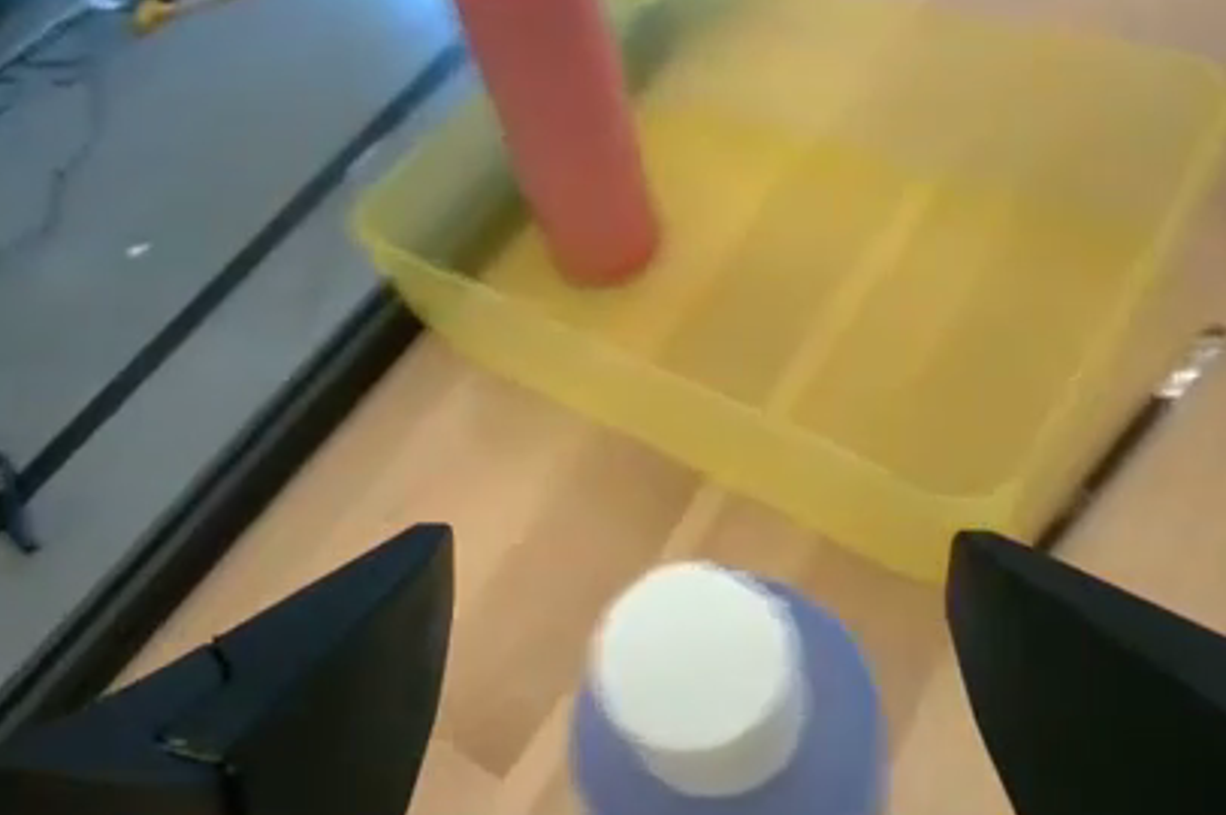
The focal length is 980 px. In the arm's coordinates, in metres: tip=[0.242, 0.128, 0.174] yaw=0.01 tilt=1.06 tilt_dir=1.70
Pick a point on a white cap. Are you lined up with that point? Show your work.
White cap: at (696, 647)
Spot straight below the gripper: (724, 664)
Offset right in the picture ≈ -0.003 m
Offset up in the picture ≈ 0.003 m
Picture right, in the arm's axes = (cos(yaw), sin(yaw)) = (cos(0.01), sin(0.01)) = (1.000, 0.010)
Picture up, in the arm's axes = (-sin(yaw), cos(yaw)) = (-0.010, 1.000)
Move = offset right × picture right + offset up × picture up = -0.003 × (1.000, 0.010) + 0.003 × (-0.010, 1.000) = (-0.003, 0.003) m
New position = tip + move = (0.242, 0.128) + (-0.003, 0.003) = (0.239, 0.131) m
Length of the move = √((-0.003)² + 0.003²) = 0.004 m
Lined up (within 0.02 m)? 0.004 < 0.02, so yes
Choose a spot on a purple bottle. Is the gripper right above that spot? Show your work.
Purple bottle: at (729, 725)
Spot straight below the gripper: (724, 664)
Offset right in the picture ≈ 0.000 m
Offset up in the picture ≈ -0.008 m
Picture right, in the arm's axes = (cos(yaw), sin(yaw)) = (cos(0.01), sin(0.01)) = (1.000, 0.010)
Picture up, in the arm's axes = (-sin(yaw), cos(yaw)) = (-0.010, 1.000)
Move = offset right × picture right + offset up × picture up = 0.000 × (1.000, 0.010) + (-0.008) × (-0.010, 1.000) = (0.000, -0.008) m
New position = tip + move = (0.242, 0.128) + (0.000, -0.008) = (0.242, 0.120) m
Length of the move = √(0.000² + (-0.008)²) = 0.008 m
Lined up (within 0.02 m)? 0.008 < 0.02, so yes
